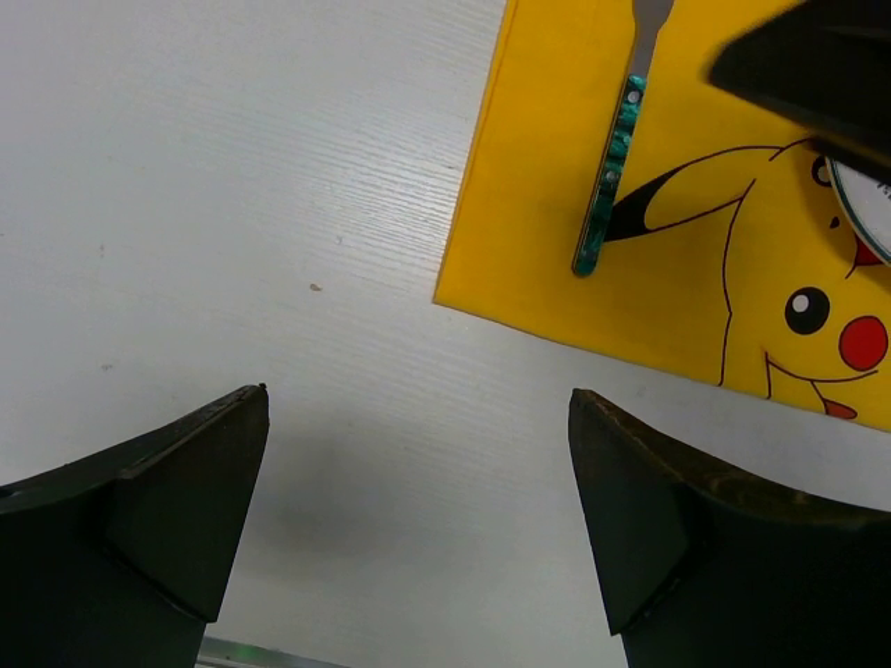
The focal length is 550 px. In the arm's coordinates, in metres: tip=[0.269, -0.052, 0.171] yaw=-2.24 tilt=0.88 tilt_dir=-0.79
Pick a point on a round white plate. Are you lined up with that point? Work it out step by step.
Round white plate: at (865, 198)
Where the gripper would land if lowered vertically: (386, 366)
Offset right in the picture ≈ 0.281 m
Offset up in the picture ≈ 0.100 m
Picture right, in the arm's axes = (cos(yaw), sin(yaw)) = (cos(-2.24), sin(-2.24)) = (-0.620, -0.784)
Picture up, in the arm's axes = (-sin(yaw), cos(yaw)) = (0.784, -0.620)
Move = offset right × picture right + offset up × picture up = 0.281 × (-0.620, -0.784) + 0.100 × (0.784, -0.620) = (-0.096, -0.282) m
Target = tip + move = (0.269, -0.052) + (-0.096, -0.282) = (0.173, -0.334) m
Length of the move = √((-0.096)² + (-0.282)²) = 0.298 m
Lined up (within 0.02 m)? 0.298 ≥ 0.02, so no
